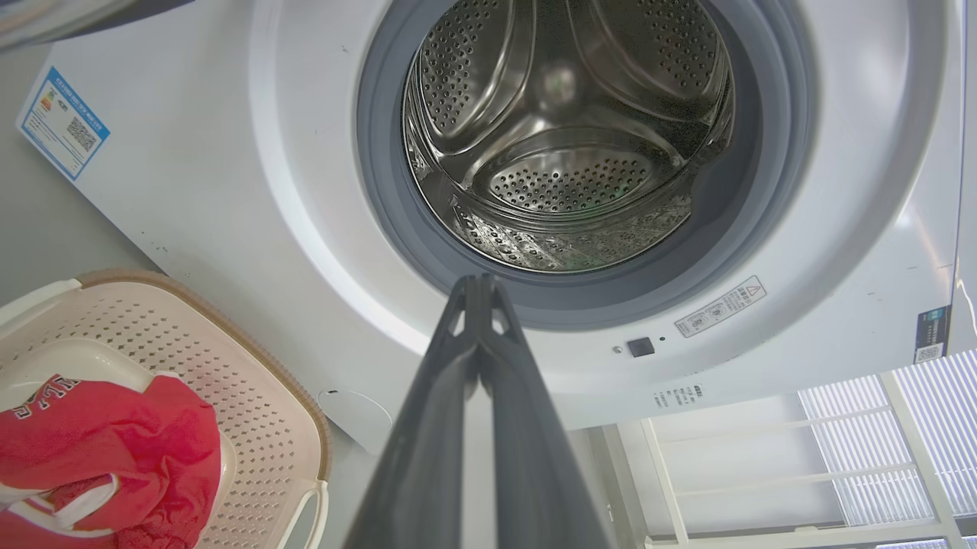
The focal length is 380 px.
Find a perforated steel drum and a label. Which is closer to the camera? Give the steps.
Perforated steel drum: at (568, 94), depth ≈ 61.9 cm
Label: at (748, 292), depth ≈ 33.6 cm
Depths: 33.6 < 61.9
Closer: label
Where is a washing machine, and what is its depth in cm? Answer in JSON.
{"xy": [761, 233], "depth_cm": 30.3}
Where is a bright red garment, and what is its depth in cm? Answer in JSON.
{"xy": [110, 448], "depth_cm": 29.5}
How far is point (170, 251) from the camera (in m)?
0.416
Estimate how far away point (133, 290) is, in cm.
32.6
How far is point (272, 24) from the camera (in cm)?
27.4
